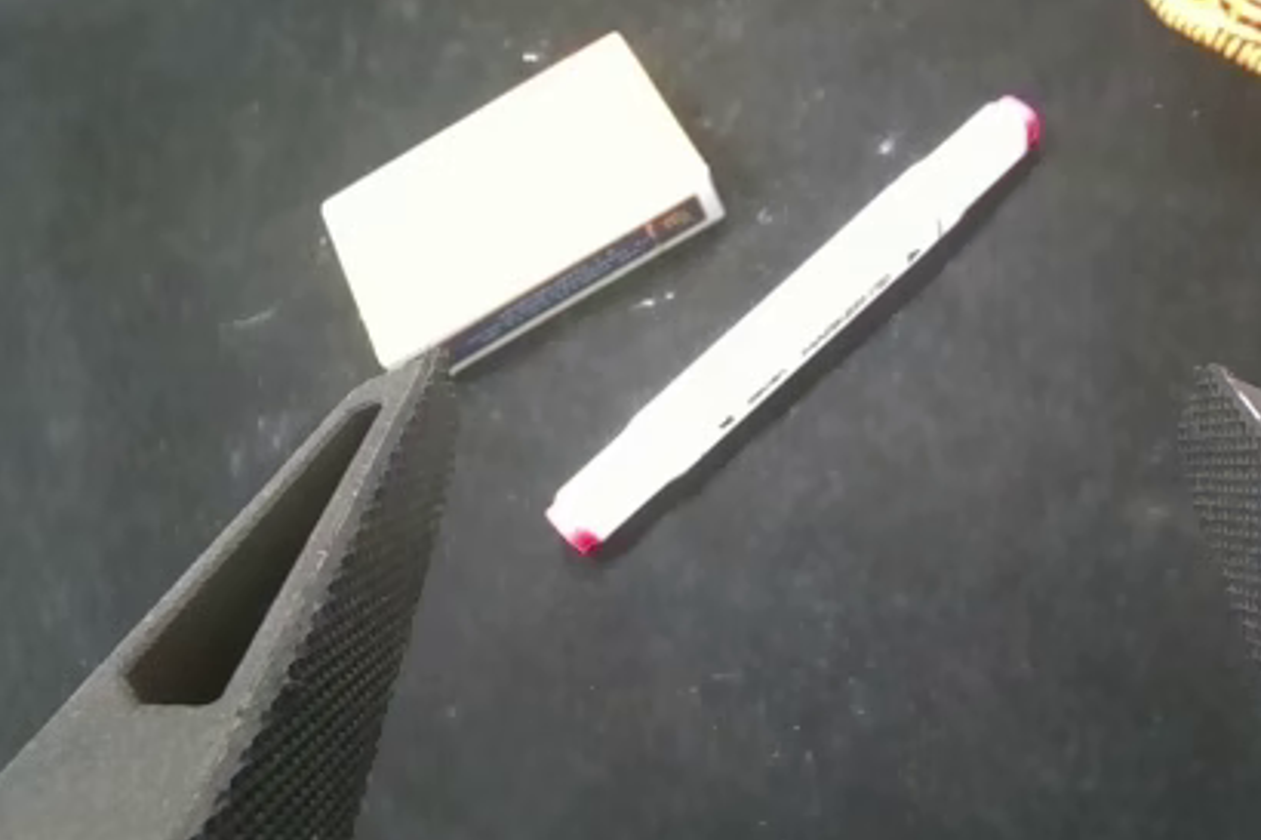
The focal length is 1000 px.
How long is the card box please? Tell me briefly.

About 9.4 cm.

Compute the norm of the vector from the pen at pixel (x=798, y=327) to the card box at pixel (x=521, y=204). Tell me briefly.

~8.3 cm

